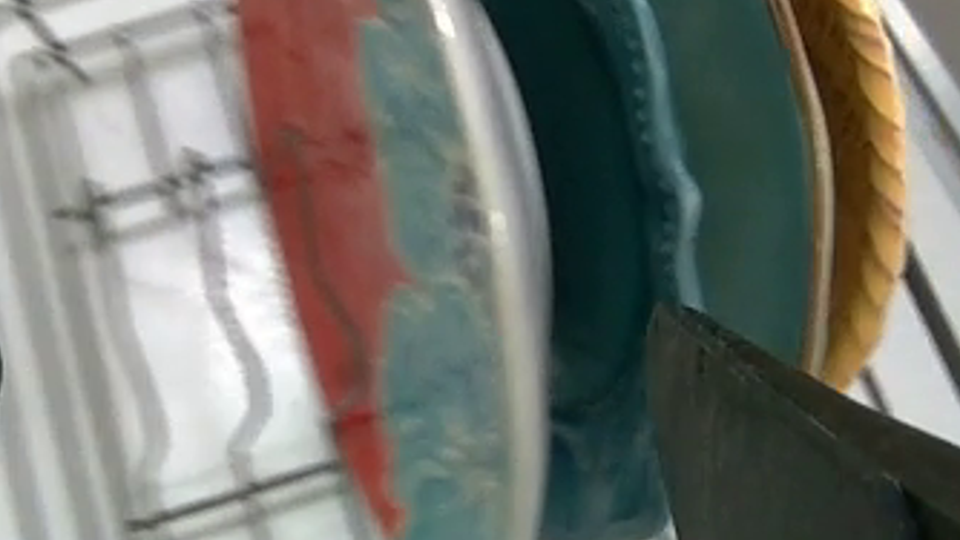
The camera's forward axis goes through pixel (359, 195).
### Express the big blue-green flower's location in a fingertip-centered frame whose axes match the camera (x right, y up, z forward). Units: centimetres.
2.7, -3.0, 13.7

